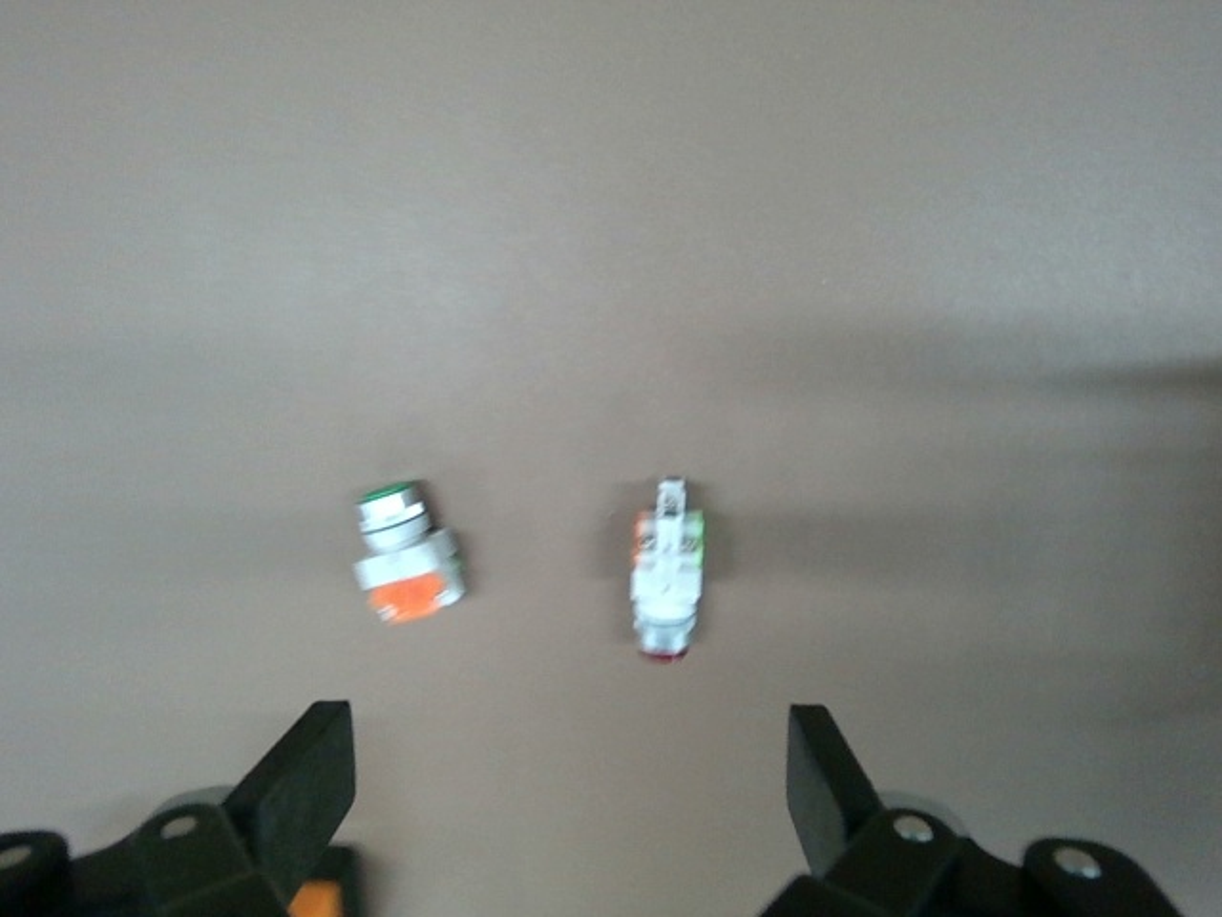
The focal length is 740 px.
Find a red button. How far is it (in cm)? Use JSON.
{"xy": [669, 575], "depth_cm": 33.1}
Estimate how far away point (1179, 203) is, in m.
0.318
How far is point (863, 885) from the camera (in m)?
0.090
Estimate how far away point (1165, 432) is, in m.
0.338
